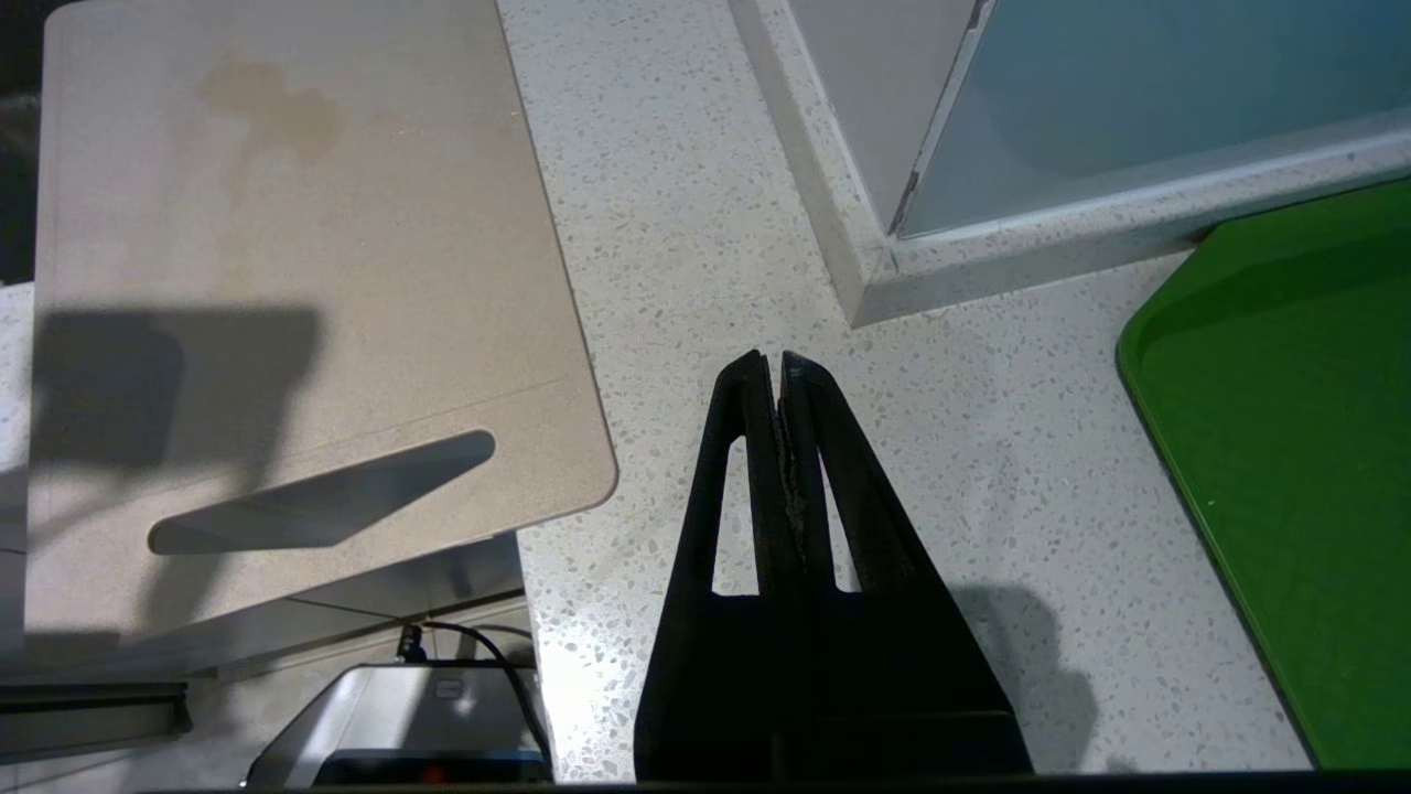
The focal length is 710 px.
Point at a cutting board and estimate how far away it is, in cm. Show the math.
Pixel: (299, 275)
Opposite edges: (34, 325), (579, 325)
Apparent size = 579 - 34 = 545 px
Physical size ~ 27.0 cm
Distance = focal length * physical size / apparent size = 710 * 27.0 / 545 = 35.2 cm
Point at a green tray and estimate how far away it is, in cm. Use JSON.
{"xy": [1289, 464], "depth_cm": 30.8}
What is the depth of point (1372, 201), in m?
0.324
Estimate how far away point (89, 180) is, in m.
0.372
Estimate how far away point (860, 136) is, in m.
0.303
